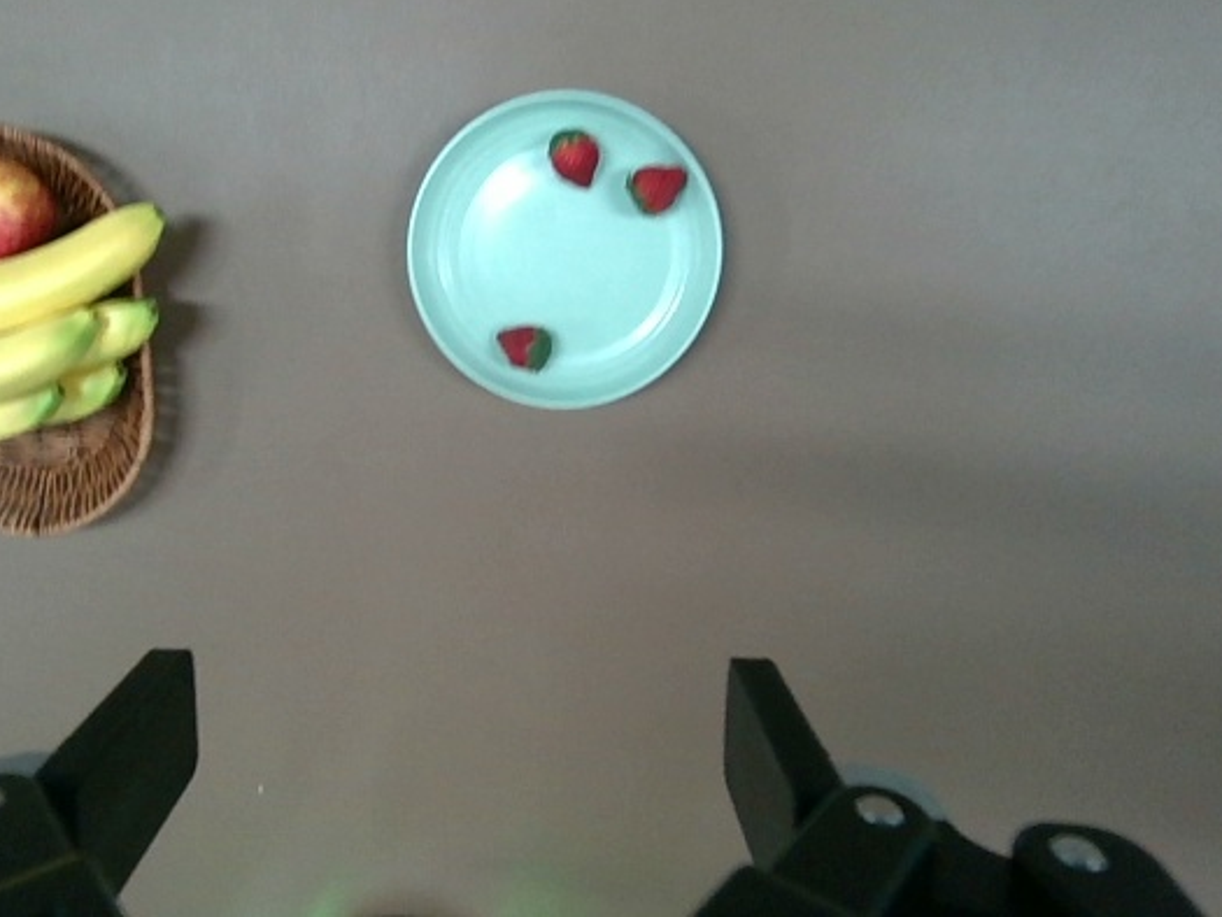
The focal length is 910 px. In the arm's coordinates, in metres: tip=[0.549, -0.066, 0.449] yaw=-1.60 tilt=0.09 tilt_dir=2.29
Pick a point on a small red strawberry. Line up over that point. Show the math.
Small red strawberry: pixel (529, 345)
Where the gripper would land: (550, 361)
Gap right in the picture: about -0.012 m
Gap up in the picture: about 0.013 m
Picture right, in the arm's axes = (cos(yaw), sin(yaw)) = (cos(-1.60), sin(-1.60)) = (-0.029, -1.000)
Picture up, in the arm's axes = (-sin(yaw), cos(yaw)) = (1.000, -0.029)
Move = gap right * picture right + gap up * picture up = -0.012 * (-0.029, -1.000) + 0.013 * (1.000, -0.029) = (0.013, 0.012) m
New position = tip + move = (0.549, -0.066) + (0.013, 0.012) = (0.562, -0.054) m
Distance to move = sqrt(0.013^2 + 0.012^2) = 0.018 m
Lined up already (within 0.02 m)? 0.018 < 0.02, so yes
